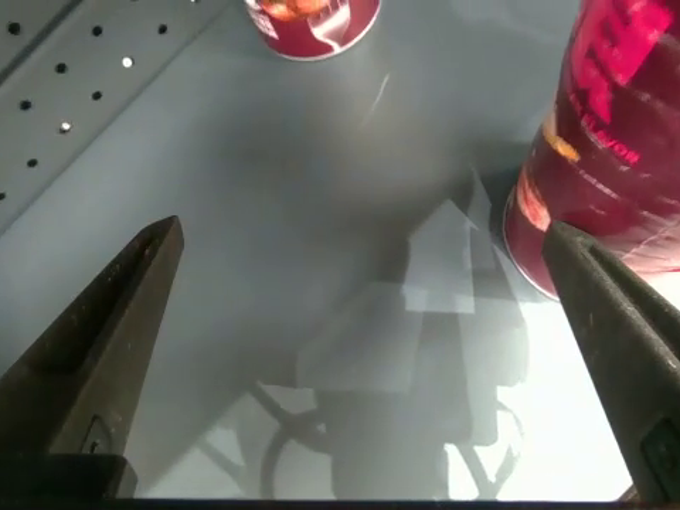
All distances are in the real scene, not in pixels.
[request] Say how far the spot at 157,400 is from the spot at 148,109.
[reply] 13.9 cm
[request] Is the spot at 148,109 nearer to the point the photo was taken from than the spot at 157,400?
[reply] no
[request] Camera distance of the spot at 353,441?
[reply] 16.9 cm
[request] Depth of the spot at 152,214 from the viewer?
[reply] 21.1 cm
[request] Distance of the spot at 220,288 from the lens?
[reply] 19.5 cm
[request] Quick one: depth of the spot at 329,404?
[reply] 17.5 cm
